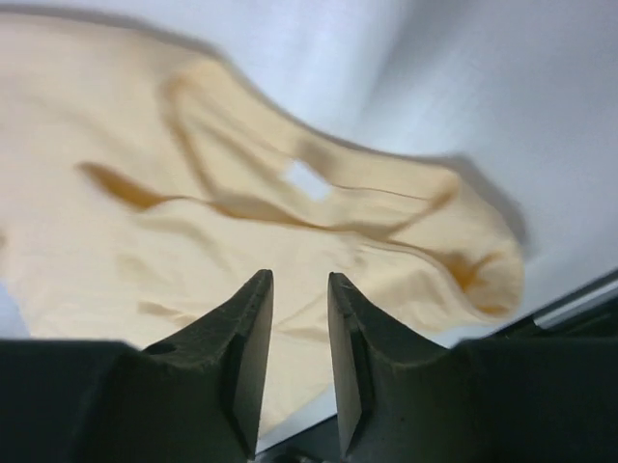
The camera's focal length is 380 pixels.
[request] Which direction and how far sideways to align the fingertips with the tan t-shirt at x=192, y=193? Report lengths in inches.
[reply] left: 2.8
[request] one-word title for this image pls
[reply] Laundry
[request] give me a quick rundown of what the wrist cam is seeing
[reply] A crumpled piece of light tan or peach fabric is lying on a pale, smooth surface. Two black gripper fingers reach in from the bottom edge, and there's something dark in the lower right. The picture is fairly blurry.
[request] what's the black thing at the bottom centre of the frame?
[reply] the gripper's two fingers
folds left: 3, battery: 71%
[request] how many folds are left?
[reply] There are 3 folds left.
[request] How far back from the lens is the tan t-shirt at x=192, y=193? Report lengths in inches.
[reply] 9.6
